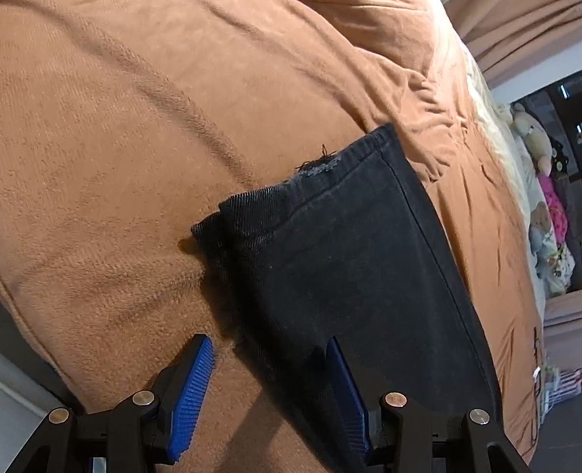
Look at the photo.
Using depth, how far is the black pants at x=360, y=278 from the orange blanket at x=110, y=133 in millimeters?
155 millimeters
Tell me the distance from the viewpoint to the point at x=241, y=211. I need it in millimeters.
121 millimeters
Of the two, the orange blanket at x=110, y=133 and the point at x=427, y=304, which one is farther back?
the point at x=427, y=304
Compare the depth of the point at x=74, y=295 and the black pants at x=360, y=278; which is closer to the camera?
the point at x=74, y=295
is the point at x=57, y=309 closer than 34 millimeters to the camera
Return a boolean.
false
